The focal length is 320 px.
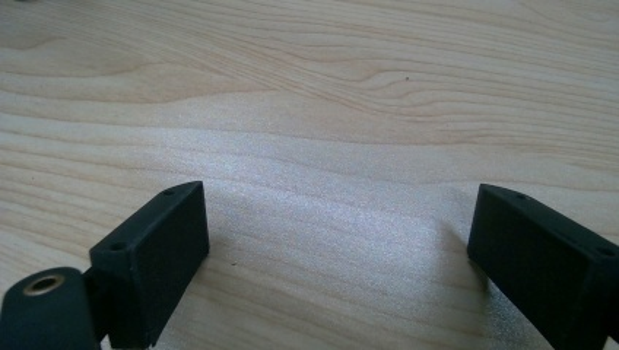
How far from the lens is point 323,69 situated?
6.83 inches

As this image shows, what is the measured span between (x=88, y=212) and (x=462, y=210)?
15.6cm

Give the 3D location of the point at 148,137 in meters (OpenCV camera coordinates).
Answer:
(-0.076, -0.017, 0.149)

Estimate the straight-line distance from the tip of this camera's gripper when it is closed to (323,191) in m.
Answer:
0.025

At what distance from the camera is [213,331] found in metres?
0.111

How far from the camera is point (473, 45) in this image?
0.184 m

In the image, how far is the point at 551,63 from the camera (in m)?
0.178

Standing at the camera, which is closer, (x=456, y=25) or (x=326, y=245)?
(x=326, y=245)

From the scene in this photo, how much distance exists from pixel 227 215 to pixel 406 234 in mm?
74

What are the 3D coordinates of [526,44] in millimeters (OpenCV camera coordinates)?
(129, -77, 186)

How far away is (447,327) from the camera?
113mm

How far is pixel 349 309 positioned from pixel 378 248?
1.02 inches

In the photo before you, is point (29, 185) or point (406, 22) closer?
point (29, 185)

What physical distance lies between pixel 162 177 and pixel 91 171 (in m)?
0.033

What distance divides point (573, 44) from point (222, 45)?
0.206 meters

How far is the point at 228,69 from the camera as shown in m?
0.172

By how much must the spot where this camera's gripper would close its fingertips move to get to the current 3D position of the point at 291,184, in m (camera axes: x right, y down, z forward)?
(-0.017, -0.002, 0.026)

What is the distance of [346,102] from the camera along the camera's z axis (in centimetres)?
16.2

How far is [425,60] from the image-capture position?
0.178 metres

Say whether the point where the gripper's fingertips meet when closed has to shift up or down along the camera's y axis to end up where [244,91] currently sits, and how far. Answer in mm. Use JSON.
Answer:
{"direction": "up", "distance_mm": 50}

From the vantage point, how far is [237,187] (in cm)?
13.8

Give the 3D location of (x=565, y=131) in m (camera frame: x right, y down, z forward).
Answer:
(0.126, -0.021, 0.155)

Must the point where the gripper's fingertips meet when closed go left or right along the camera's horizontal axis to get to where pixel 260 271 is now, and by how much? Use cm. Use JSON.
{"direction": "left", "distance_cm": 2.7}

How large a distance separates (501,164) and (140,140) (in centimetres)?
16.8

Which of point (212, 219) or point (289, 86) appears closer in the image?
point (212, 219)
